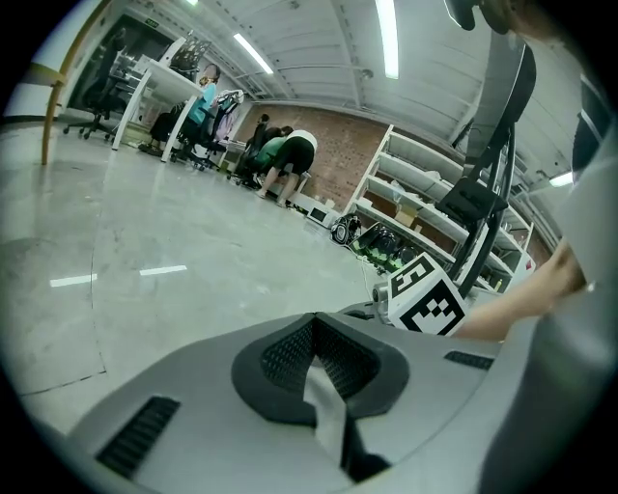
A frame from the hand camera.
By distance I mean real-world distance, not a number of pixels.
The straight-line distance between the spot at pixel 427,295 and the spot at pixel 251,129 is 5.4 metres.
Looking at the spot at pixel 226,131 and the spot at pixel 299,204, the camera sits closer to the spot at pixel 226,131.
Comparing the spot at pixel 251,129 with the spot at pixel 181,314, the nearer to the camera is the spot at pixel 181,314.
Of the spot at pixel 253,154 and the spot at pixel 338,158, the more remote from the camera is the spot at pixel 338,158.
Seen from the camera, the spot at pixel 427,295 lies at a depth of 0.1 metres.
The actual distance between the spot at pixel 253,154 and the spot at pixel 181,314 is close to 2.4 metres.
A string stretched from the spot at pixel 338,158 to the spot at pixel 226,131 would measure 2.1 metres.
